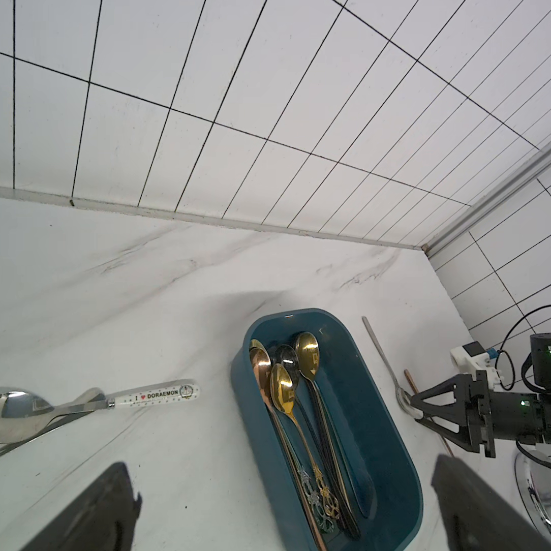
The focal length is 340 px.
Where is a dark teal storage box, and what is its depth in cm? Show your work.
Position in the image: (353, 401)
Endpoints: (259, 469), (393, 422)
Span in pixels = √((393 - 259)² + (469 - 422)²) = 142 px
Actual span ≈ 16.3 cm
Distance from the camera = focal length × actual span / span in pixels = 340 × 16.3 / 142 = 39.0 cm
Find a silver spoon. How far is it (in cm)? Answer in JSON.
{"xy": [14, 414], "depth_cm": 27.3}
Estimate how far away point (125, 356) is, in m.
0.345
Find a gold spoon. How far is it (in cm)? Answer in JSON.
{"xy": [282, 385], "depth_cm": 39.6}
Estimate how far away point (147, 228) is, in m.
0.444
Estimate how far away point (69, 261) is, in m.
0.365
